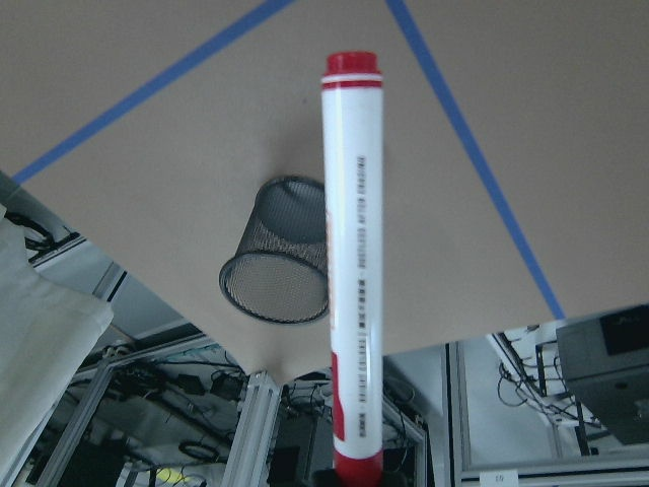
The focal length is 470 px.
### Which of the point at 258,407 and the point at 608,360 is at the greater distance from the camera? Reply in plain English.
The point at 608,360 is the farther one.

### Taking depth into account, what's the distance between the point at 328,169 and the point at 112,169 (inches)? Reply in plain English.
The distance is about 15.0 in.

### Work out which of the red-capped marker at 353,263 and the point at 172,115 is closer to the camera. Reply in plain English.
That would be the red-capped marker at 353,263.

